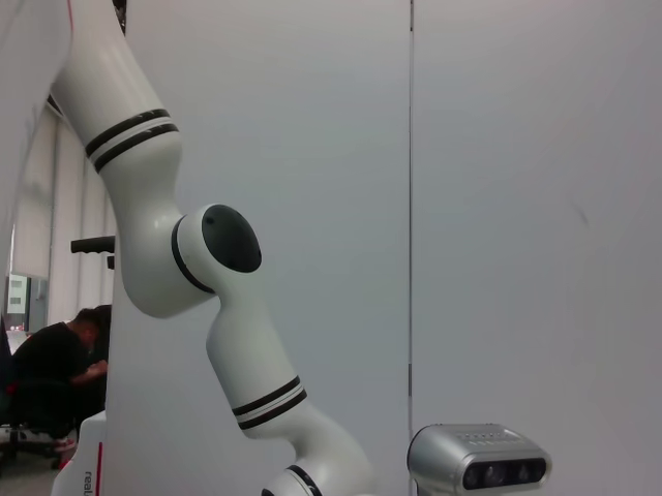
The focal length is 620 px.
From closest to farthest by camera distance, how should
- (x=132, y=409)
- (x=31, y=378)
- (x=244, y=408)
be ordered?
(x=244, y=408) → (x=132, y=409) → (x=31, y=378)

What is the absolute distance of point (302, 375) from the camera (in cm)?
87.3

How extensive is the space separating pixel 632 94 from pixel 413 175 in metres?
0.34

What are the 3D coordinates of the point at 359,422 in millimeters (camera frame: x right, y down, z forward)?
(30, 241, 874)

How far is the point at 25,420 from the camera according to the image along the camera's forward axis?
13.317ft

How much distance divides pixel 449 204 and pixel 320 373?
11.94 inches

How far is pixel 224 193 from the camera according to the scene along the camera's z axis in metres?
0.88

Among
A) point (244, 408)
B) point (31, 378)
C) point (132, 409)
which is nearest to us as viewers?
point (244, 408)

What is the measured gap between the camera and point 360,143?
89.8 centimetres

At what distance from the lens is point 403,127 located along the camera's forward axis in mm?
903

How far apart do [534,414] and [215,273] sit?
22.97 inches

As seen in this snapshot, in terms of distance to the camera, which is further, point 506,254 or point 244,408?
point 506,254

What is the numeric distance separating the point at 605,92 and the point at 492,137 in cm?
17.9

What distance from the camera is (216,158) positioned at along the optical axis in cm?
88.5

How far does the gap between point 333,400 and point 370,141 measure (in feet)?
1.22

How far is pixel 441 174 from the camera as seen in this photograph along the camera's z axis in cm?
90.1

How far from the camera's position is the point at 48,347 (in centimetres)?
405.0

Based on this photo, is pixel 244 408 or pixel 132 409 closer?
pixel 244 408

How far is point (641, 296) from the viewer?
901mm

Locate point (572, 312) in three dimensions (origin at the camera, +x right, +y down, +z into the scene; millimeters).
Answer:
(334, 90, 897)

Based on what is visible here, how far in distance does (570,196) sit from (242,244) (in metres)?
0.58

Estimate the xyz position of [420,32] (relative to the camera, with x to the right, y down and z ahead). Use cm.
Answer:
(11.9, -31.5, 91.3)

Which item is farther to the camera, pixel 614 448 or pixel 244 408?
pixel 614 448
